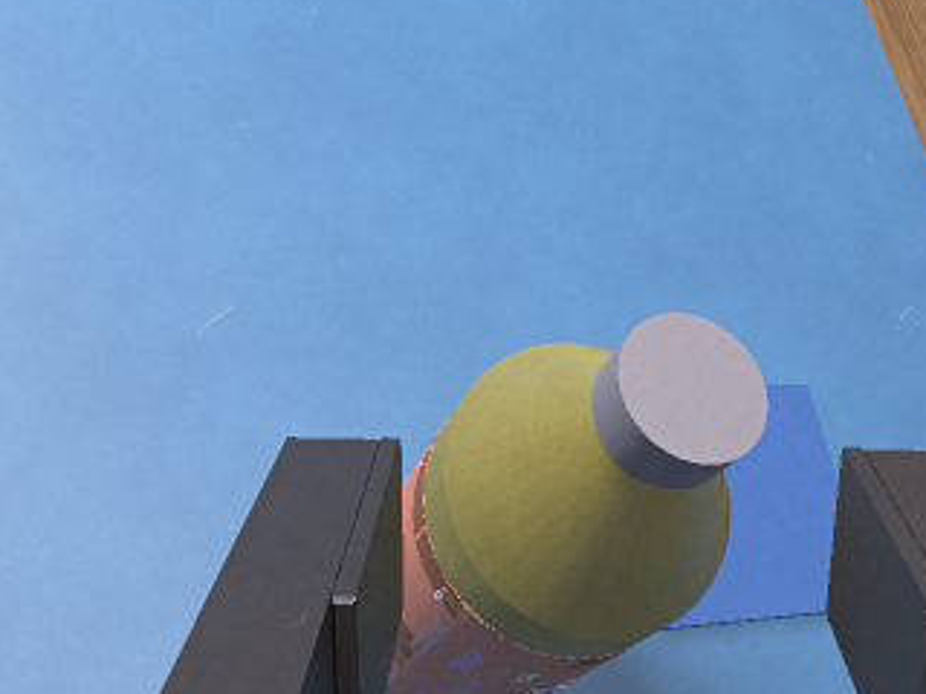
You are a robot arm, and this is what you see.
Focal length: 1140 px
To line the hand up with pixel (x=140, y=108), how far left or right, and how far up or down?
left: 15.1 centimetres / up: 0.7 centimetres
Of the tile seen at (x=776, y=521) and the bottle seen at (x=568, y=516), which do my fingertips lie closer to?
the bottle
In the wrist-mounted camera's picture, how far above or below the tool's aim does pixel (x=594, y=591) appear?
down: 5.6 centimetres
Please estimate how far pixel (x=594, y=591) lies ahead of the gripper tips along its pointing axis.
7.2 centimetres
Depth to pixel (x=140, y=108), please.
39.9 centimetres
